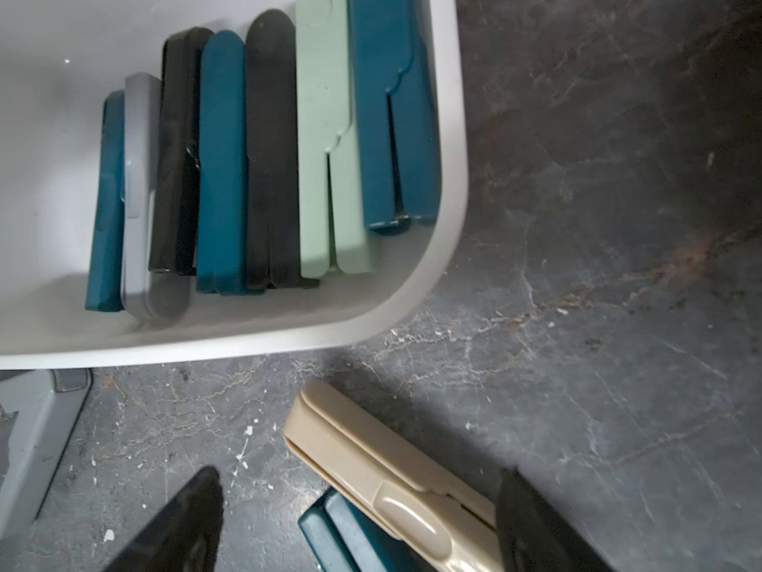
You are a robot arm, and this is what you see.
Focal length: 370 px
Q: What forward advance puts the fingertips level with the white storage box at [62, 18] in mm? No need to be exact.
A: about 240 mm
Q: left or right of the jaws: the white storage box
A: left
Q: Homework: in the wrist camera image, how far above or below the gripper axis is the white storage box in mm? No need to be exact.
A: up 122 mm
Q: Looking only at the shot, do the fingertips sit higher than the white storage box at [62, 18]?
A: no
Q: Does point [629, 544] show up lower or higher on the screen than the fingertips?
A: lower
